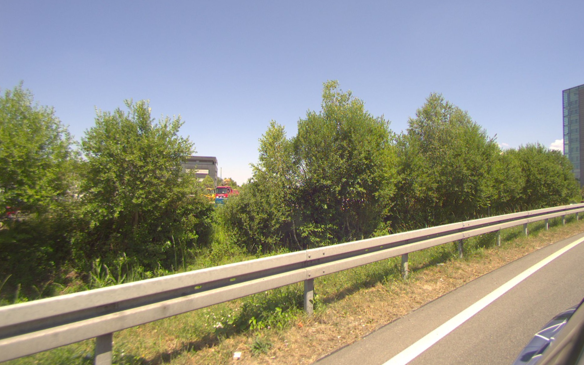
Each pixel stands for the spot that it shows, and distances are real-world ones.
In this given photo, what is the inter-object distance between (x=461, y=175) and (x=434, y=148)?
3521mm

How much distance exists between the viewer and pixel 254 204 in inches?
626

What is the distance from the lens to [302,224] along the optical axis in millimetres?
16900

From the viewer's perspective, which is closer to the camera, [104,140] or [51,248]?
[104,140]

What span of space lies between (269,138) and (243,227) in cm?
496

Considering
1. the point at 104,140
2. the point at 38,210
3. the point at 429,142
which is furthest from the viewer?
the point at 429,142

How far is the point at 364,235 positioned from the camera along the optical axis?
22.4m

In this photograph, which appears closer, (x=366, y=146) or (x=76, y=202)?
(x=76, y=202)

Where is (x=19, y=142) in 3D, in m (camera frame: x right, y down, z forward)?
(-8.05, -1.15, 9.31)

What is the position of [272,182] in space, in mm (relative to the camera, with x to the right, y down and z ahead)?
(-1031, -9, 17066)

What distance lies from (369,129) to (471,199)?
33.2ft

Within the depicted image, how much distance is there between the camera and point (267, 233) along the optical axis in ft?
54.1

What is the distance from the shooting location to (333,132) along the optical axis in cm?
1810

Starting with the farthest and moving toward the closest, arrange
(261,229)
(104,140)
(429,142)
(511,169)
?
(511,169) > (429,142) > (261,229) > (104,140)

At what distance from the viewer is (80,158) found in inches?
427

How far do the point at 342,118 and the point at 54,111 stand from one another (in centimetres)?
1284

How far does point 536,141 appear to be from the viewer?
3783 centimetres

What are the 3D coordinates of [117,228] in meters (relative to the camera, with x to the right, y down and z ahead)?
(-7.21, 1.83, 13.08)

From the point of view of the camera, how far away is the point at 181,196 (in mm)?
13962

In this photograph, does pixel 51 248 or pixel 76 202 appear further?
pixel 76 202

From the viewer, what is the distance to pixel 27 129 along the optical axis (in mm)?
9236

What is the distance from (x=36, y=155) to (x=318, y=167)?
11.3m

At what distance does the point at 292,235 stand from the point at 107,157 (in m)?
11.1
